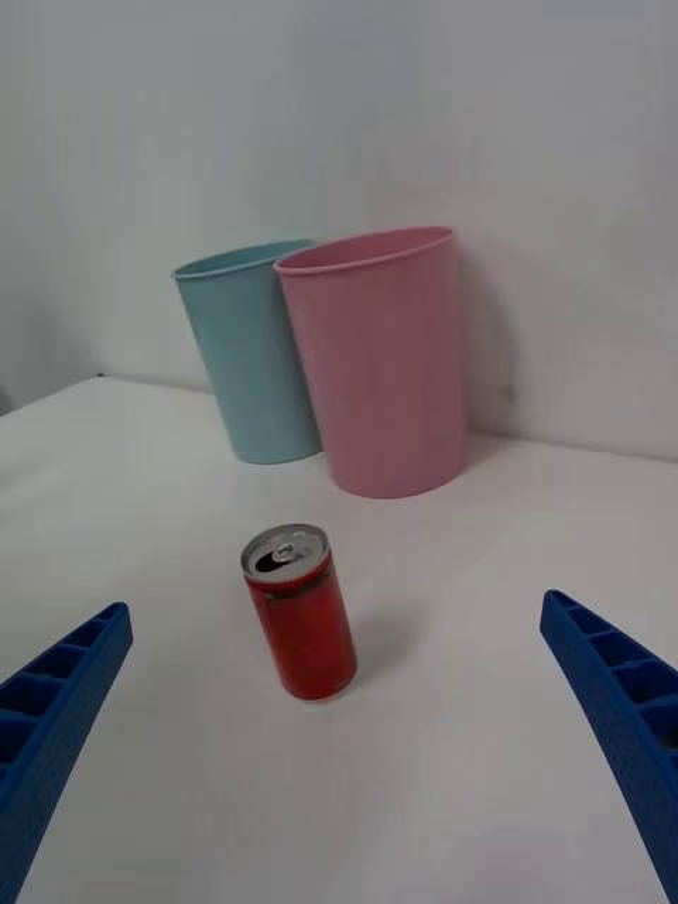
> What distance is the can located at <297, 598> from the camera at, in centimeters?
That's 30.6 cm.
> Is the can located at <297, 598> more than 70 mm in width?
no
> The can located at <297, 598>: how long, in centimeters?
I'd guess 11.1 cm.
